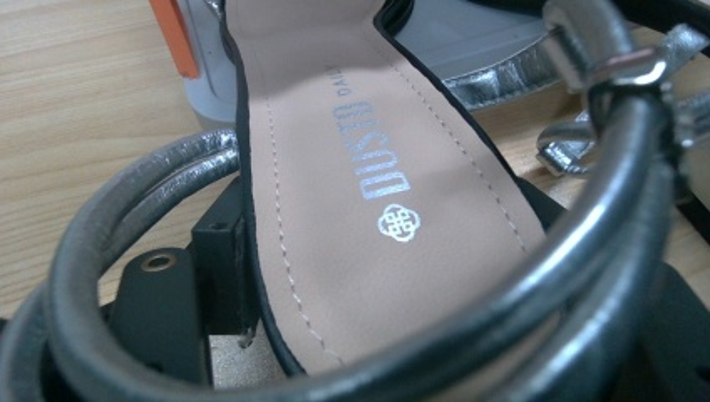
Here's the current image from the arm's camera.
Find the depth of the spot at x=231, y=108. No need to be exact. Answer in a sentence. The distance between the lens and the spot at x=231, y=108 is 13 centimeters.
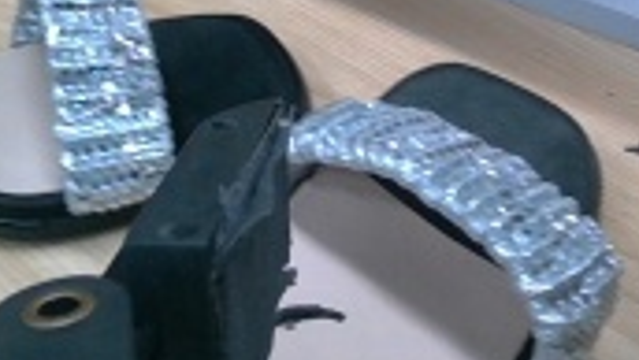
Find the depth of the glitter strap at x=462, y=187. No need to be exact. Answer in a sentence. The distance between the lens and the glitter strap at x=462, y=187 is 17 centimeters.
